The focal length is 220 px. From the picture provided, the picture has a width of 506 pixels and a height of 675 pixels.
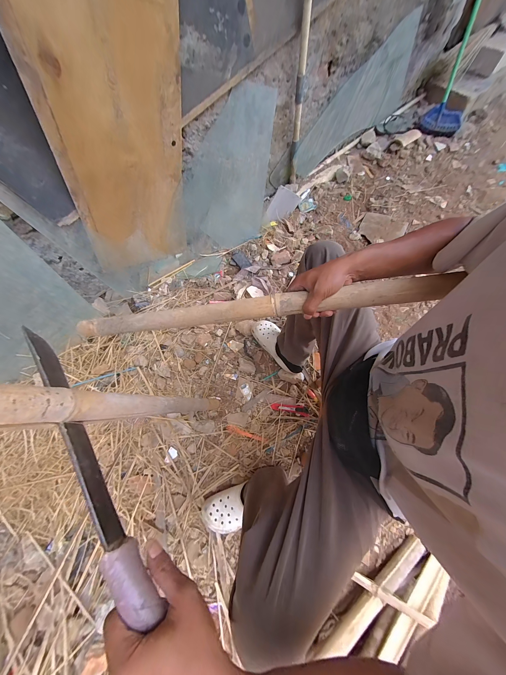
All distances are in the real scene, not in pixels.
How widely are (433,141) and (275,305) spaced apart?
1770mm

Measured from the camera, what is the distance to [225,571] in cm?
62.8

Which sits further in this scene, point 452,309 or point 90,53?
point 90,53

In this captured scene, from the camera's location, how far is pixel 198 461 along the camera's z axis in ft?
2.512

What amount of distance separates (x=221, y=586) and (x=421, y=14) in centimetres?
244.7

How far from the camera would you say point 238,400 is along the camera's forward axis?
0.848 m

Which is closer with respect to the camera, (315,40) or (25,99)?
(25,99)

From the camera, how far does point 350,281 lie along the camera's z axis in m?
0.376

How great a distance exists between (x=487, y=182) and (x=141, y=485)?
2.187 m

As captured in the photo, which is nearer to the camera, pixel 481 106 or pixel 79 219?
pixel 79 219

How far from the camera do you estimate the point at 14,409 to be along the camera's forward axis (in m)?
0.202

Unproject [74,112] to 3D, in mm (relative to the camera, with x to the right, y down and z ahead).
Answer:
(-475, -599, 577)

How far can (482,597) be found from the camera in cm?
19.8

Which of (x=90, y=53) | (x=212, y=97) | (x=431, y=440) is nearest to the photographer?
(x=431, y=440)

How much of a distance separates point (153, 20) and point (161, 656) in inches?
44.96

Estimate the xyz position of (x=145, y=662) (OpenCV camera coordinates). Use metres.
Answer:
(-0.087, 0.264, 0.176)

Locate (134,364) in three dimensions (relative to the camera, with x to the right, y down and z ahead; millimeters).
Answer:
(-492, 112, 900)

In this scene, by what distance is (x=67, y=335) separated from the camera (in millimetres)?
886

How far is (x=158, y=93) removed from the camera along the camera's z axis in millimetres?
647

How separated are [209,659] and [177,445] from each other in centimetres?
66.4

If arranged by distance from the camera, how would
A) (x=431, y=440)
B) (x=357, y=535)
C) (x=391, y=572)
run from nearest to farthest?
(x=431, y=440)
(x=357, y=535)
(x=391, y=572)

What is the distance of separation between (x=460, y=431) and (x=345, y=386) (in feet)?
0.769

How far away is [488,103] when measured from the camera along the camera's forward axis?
1.390 m
